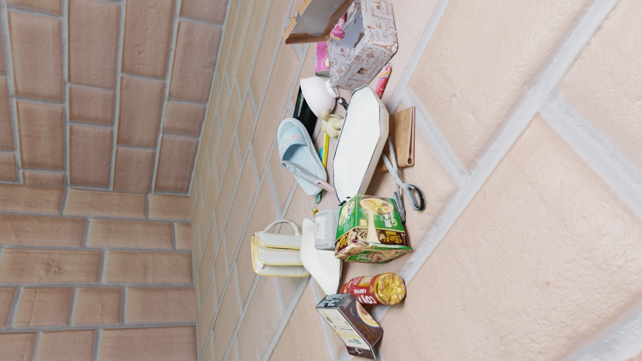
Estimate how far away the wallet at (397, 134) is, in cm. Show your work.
Edges: (401, 110), (400, 168)
Physical span across the view ≈ 11.2 cm
Span in the image = √((401 − 400)² + (168 − 110)²) = 58 px
Focal length ≈ 460 px
Distance from the camera = focal length × physical span ÷ span in the image = 460 × 11.2 ÷ 58 = 88.8 cm
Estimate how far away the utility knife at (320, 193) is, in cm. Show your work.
Edges: (322, 147), (319, 203)
Physical span across the view ≈ 15.0 cm
Span in the image = √((322 − 319)² + (203 − 147)²) = 56 px
Distance from the camera = focal length × physical span ÷ span in the image = 460 × 15.0 ÷ 56 = 123.2 cm
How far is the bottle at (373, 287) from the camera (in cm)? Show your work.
Edges: (340, 288), (406, 288)
Physical span across the view ≈ 12.7 cm
Span in the image = 406 − 340 = 66 px
Distance from the camera = focal length × physical span ÷ span in the image = 460 × 12.7 ÷ 66 = 88.5 cm
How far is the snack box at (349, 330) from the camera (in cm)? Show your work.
Edges: (324, 297), (376, 357)
Physical span across the view ≈ 16.0 cm
Span in the image = √((376 − 324)² + (357 − 297)²) = 79 px
Distance from the camera = focal length × physical span ÷ span in the image = 460 × 16.0 ÷ 79 = 93.2 cm
